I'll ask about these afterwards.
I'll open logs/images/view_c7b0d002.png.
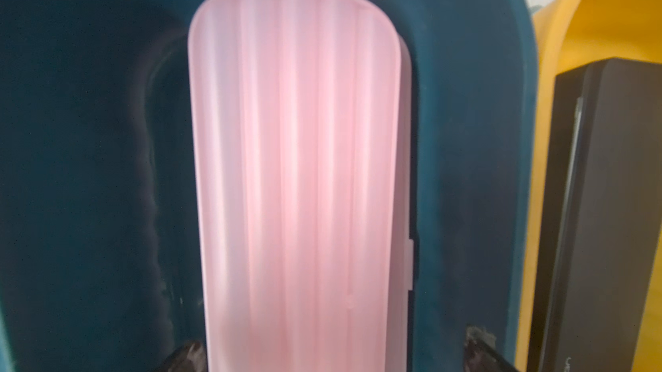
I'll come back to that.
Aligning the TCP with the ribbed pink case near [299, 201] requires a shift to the left.
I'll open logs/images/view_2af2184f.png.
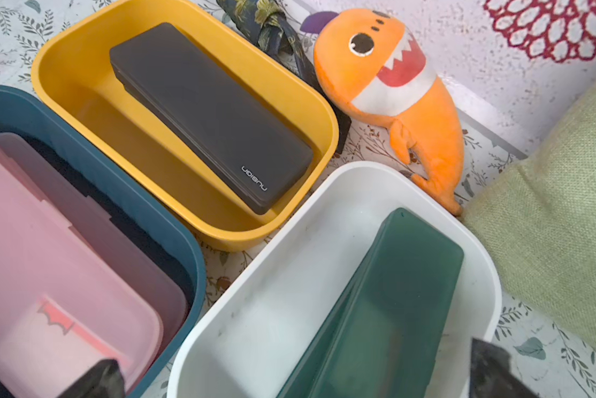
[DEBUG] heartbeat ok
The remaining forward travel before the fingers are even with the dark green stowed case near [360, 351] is 0.116 meters.
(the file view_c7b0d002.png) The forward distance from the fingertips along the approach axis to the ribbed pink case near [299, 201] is 0.028 meters.
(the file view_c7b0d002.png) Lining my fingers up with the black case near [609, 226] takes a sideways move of 0.161 meters right.
